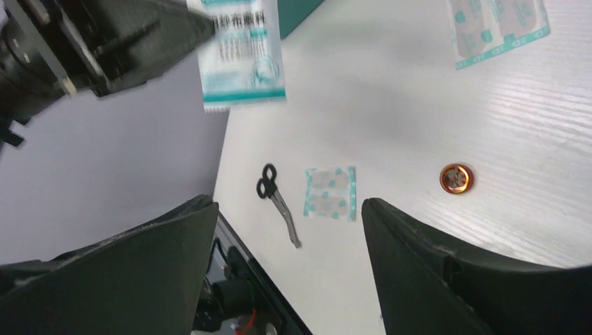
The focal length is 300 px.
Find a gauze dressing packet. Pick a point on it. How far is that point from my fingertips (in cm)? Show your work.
Where the fingertips would meet: pixel (288, 203), depth ≈ 14.9 cm
Gauze dressing packet: pixel (241, 66), depth ≈ 19.4 cm
Ahead = object depth − fingertip depth = 19.4 − 14.9 = 4.5 cm
Right of the fingertips ≈ -3.1 cm
Down from the fingertips ≈ -8.3 cm
Straight-line distance = √(ahead² + right² + down²) = √(4.5² + (-3.1)² + (-8.3)²) = 9.9 cm
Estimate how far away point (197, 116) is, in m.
0.650
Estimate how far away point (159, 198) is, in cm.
67.7
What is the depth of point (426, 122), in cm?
28.2
